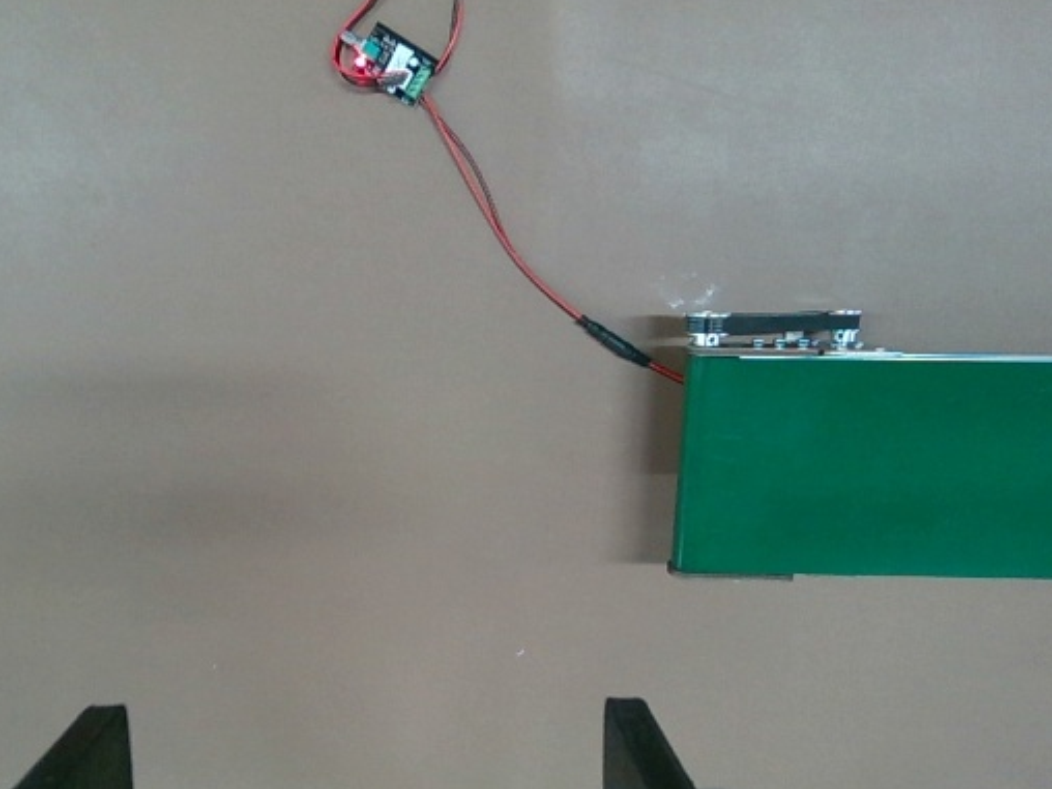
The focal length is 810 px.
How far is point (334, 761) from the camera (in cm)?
67.0
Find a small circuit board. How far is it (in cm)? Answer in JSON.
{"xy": [404, 67], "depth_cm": 53.3}
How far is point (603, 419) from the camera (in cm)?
59.4
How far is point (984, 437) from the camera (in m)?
0.513
